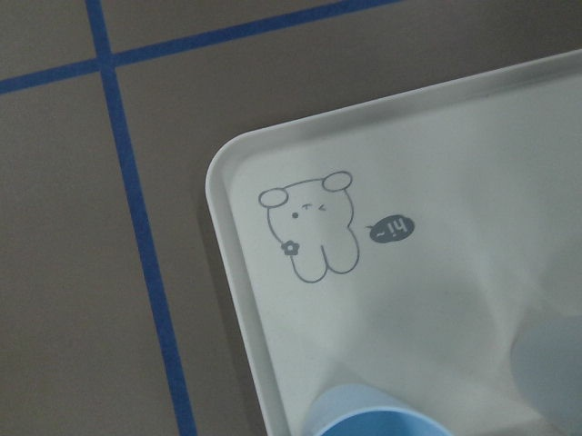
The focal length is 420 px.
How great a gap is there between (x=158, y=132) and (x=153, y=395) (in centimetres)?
16.2

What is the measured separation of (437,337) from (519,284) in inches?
2.38

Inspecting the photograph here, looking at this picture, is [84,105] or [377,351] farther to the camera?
[84,105]

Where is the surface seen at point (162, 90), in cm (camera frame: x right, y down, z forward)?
(-8.5, -8.5, 27.7)

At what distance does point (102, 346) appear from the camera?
25.4cm

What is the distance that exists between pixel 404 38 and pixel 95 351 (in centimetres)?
27.9

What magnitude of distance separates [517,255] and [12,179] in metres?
0.32

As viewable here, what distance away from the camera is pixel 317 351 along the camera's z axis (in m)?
0.25

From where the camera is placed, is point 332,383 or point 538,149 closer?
point 332,383

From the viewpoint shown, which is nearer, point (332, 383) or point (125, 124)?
point (332, 383)

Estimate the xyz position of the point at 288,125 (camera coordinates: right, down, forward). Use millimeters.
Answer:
(-2, -60, 267)

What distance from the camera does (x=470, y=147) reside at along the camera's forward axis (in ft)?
0.89

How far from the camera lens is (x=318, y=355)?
25.2cm

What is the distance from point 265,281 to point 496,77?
19.8cm

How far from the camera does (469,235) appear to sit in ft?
0.86

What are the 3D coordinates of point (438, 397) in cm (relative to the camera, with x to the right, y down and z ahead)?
(8.7, 10.4, 24.9)

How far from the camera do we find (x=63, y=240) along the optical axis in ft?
0.86

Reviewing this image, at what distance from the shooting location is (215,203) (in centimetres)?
25.7

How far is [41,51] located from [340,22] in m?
0.20

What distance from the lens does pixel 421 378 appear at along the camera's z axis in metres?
0.25

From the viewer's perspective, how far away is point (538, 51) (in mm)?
281
